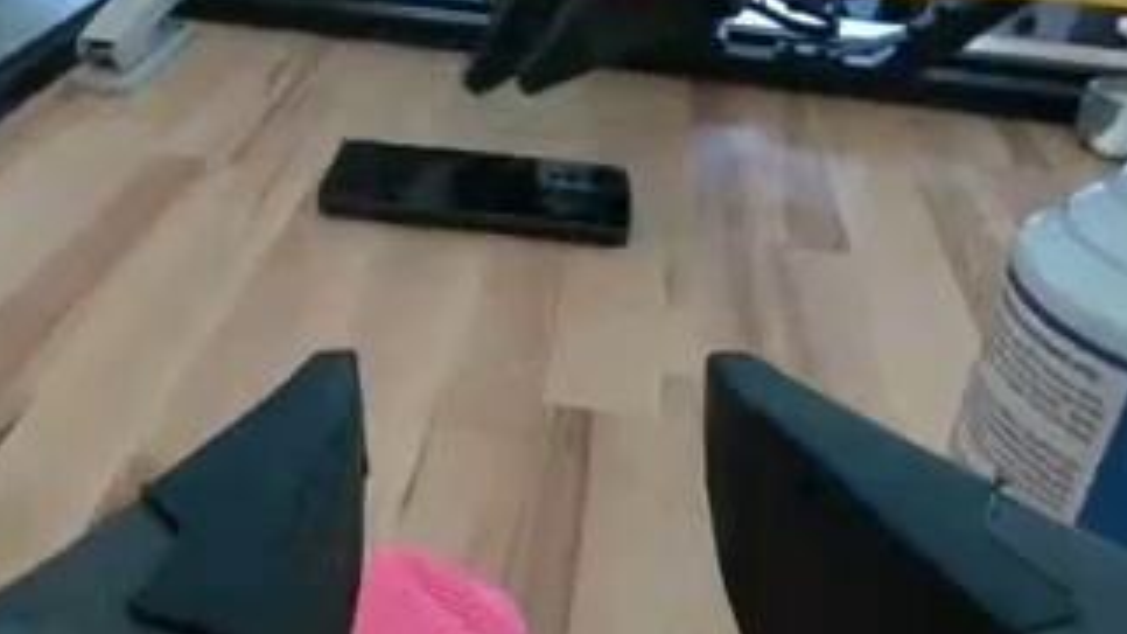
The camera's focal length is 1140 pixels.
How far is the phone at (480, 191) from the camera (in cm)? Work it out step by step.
Physical size ~ 14.8 cm
Edge pixels: (328, 175), (627, 208)
Apparent size = sqrt((627 - 328)**2 + (208 - 175)**2) = 301 px
Distance = focal length * physical size / apparent size = 1140 * 14.8 / 301 = 56.1 cm
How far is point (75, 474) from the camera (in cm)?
36.6
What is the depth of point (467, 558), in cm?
34.1
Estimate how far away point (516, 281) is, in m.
0.49
